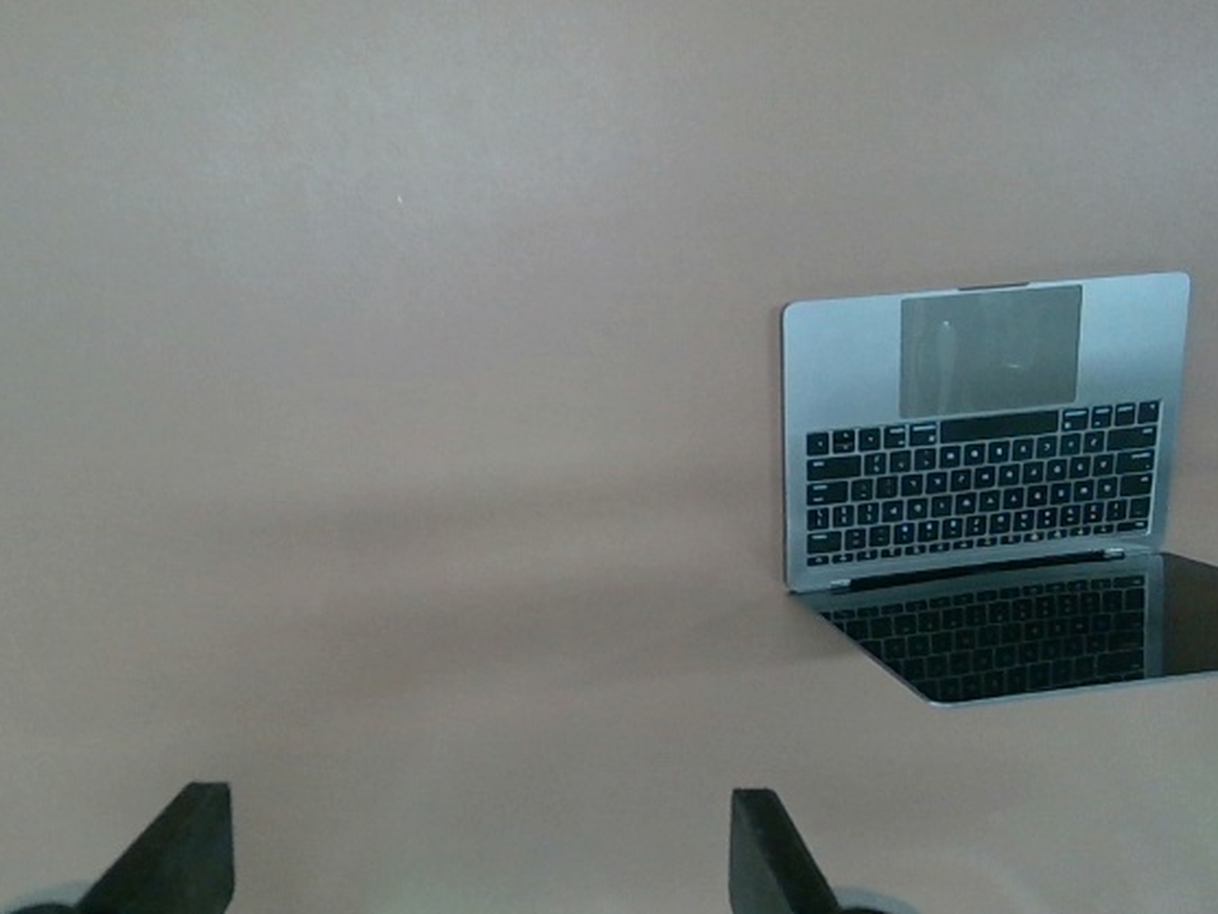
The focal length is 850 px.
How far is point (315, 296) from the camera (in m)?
0.550
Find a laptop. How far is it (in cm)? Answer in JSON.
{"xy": [980, 436], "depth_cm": 61.2}
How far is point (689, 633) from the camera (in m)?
0.629
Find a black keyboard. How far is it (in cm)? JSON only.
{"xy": [921, 486], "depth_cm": 61.6}
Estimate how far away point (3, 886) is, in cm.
62.1
